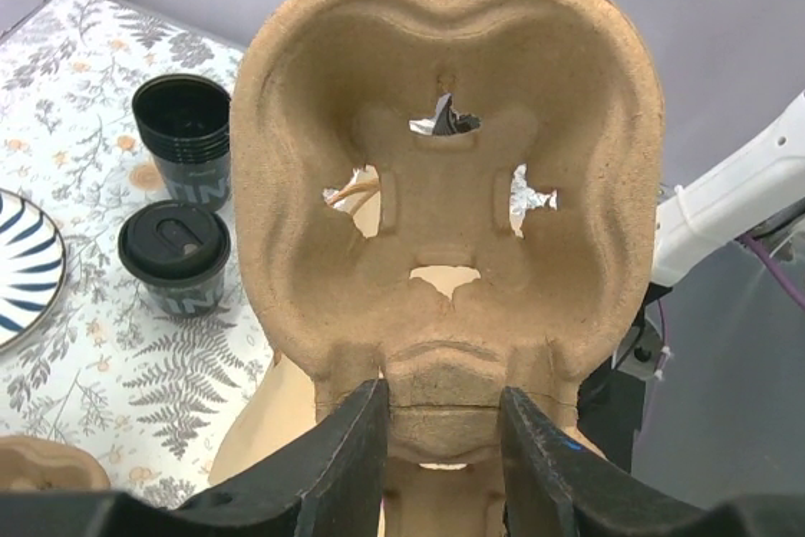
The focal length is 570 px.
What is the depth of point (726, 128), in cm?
74.9
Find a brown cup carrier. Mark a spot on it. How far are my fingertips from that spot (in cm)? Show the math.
Where the fingertips would meet: at (442, 396), depth ≈ 14.9 cm
Brown cup carrier: at (537, 56), depth ≈ 14.3 cm
Forward = object depth - fingertip depth = 14.3 - 14.9 = -0.6 cm
Right of the fingertips ≈ 2.4 cm
Down from the fingertips ≈ -8.7 cm
Total distance = √(forward² + right² + down²) = √((-0.6)² + 2.4² + (-8.7)²) = 9.0 cm
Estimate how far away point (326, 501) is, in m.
0.075
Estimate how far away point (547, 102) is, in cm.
15.4
